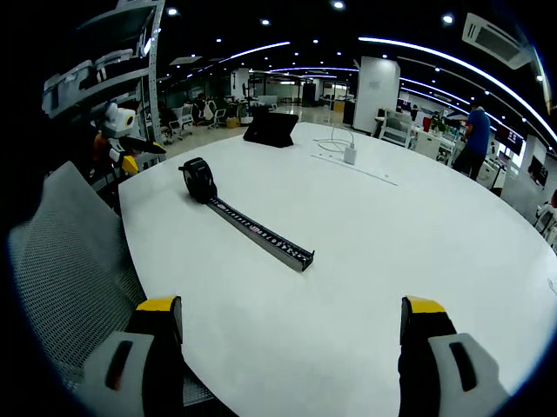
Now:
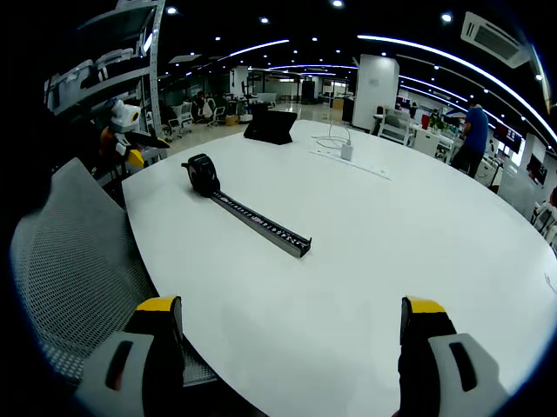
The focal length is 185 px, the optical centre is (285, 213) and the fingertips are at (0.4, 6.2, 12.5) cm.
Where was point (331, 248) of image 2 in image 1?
[334, 260]
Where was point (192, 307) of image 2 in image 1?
[189, 320]
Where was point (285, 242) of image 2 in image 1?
[285, 255]
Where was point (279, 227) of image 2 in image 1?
[280, 238]
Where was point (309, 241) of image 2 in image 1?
[311, 255]
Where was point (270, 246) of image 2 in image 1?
[269, 258]
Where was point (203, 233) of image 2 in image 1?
[198, 242]
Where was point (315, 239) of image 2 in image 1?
[318, 252]
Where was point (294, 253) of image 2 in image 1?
[295, 267]
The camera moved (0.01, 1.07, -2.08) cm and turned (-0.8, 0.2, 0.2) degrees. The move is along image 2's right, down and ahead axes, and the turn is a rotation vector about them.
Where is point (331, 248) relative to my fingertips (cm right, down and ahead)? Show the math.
Match in image 1: (334, 260)
Lens distortion: small
Without the rotation = (334, 260) rotated by (0.8, -0.2, -0.2) degrees = (333, 257)
Parallax in y = 257 - 248 = 9 px, too small to triangulate
Depth ~ 27.9 cm
Right of the camera = (x - centre x) * depth / focal length = (331 - 285) * 27.9 / 185 = 6.9 cm
Down from the camera = (y - centre y) * depth / focal length = (248 - 213) * 27.9 / 185 = 5.3 cm
From the fingertips = (right, down, depth) - fingertips = (6.9, 5.3, 27.9) - (0.4, 6.2, 12.5) = (6.5, -0.9, 15.4) cm
Between the fingers? no
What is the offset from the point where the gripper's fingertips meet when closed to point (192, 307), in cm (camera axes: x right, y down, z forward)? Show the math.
Match in image 1: (189, 320)
Lens distortion: too large to triangulate
Depth ~ 19.1 cm
Right of the camera ~ -11.8 cm
Down from the camera ~ 11.9 cm
From the fingertips = (right, down, depth) - fingertips = (-11.8, 11.9, 19.1) - (0.4, 6.2, 12.5) = (-12.2, 5.7, 6.6) cm
Between the fingers? no
